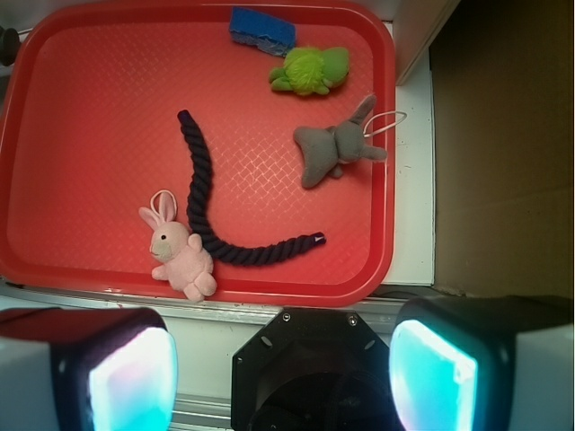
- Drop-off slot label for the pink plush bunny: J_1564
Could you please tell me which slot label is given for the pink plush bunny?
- J_1564
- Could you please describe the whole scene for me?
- A red tray with a textured surface holds a pink plush bunny, a grey plush toy with long ears, a fuzzy green toy, a blue sponge-like block and a curved dark rope. Black gripper parts with brightly glowing pads are visible along the bottom, and a brown surface that looks like cardboard is on the right.
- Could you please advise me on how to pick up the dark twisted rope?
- Grip it gently around its middle.
- Report the depth value at the point at (x=200, y=83).
- Around 29.7 cm.
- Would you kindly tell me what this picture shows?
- It shows a red tray holding a few small plush toys, a dark twisted rope and a blue sponge-like block, with parts of a gripper at the bottom edge.
- does the point at (x=391, y=222) sit closer to the lens than the cardboard located at (x=504, y=144) does
(yes/no)
- No.
